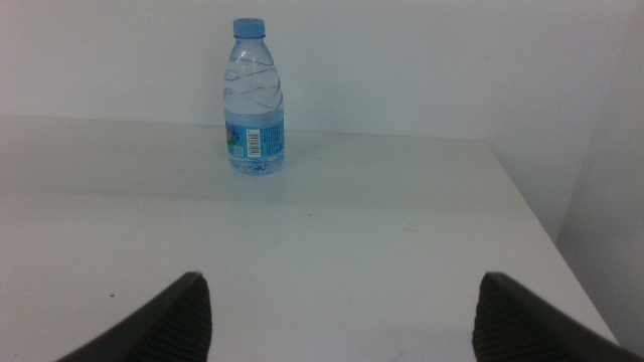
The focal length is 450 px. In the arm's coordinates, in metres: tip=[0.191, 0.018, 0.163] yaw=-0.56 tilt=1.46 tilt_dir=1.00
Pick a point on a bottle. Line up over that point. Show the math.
Bottle: pixel (254, 101)
Spot straight below the gripper: below the picture
Error right in the picture ≈ -0.076 m
Error up in the picture ≈ 0.379 m
Picture right, in the arm's axes = (cos(yaw), sin(yaw)) = (cos(-0.56), sin(-0.56)) = (0.847, -0.531)
Picture up, in the arm's axes = (-sin(yaw), cos(yaw)) = (0.531, 0.847)
Move = error right × picture right + error up × picture up = -0.076 × (0.847, -0.531) + 0.379 × (0.531, 0.847) = (0.137, 0.361) m
Target = tip + move = (0.191, 0.018) + (0.137, 0.361) = (0.328, 0.379) m
Distance to move = √(0.137² + 0.361²) = 0.386 m
Lined up before the move (within 0.02 m)? 0.386 ≥ 0.02, so no
